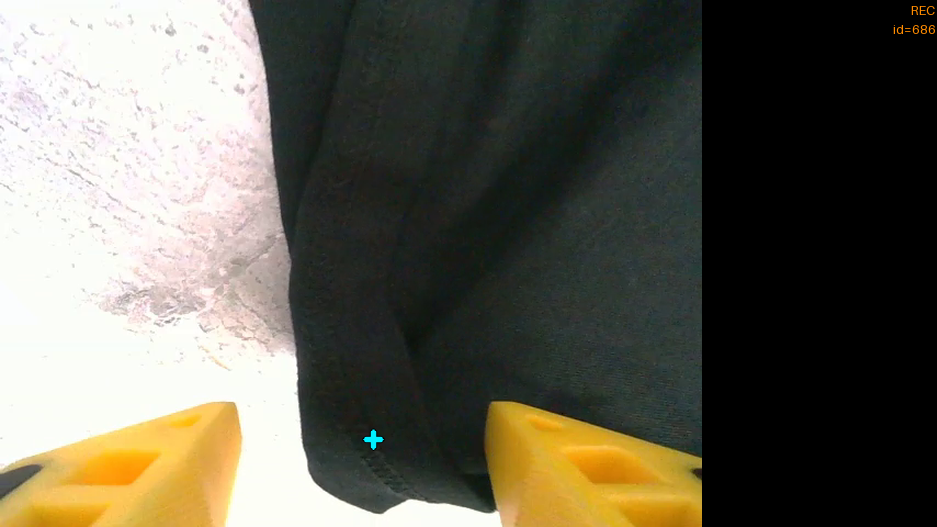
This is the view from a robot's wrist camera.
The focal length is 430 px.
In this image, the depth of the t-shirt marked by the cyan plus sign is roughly 4 inches.
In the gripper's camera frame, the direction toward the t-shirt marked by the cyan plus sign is down.
